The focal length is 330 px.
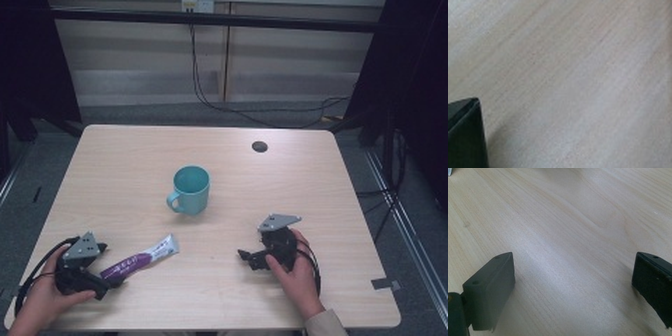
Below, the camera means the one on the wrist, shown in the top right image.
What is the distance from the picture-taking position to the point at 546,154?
0.341ft

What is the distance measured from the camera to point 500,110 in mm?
113

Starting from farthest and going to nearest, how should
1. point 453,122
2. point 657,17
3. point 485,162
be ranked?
point 657,17 → point 485,162 → point 453,122

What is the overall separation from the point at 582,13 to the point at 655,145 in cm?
5.8

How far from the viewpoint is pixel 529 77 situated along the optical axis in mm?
117

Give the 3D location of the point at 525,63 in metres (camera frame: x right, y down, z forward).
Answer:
(-0.012, -0.007, 0.120)

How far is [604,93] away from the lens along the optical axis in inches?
4.36

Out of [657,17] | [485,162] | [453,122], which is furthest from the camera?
[657,17]

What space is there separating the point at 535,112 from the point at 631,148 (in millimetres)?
33

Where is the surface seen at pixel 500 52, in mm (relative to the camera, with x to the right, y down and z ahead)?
(-21, -11, 123)

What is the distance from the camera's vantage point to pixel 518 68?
120 millimetres

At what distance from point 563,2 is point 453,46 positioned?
4.4cm

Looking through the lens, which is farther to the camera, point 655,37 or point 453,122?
point 655,37

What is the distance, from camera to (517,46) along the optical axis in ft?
0.41

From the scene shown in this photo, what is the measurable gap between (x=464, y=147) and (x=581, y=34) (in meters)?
0.06

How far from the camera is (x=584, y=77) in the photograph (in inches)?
4.52

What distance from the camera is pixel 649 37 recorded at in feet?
0.39

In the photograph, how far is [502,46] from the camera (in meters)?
0.12

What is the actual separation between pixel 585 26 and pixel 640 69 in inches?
1.06

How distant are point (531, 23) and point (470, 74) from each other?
0.094 feet

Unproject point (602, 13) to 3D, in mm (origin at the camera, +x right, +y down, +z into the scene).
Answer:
(17, -27, 126)
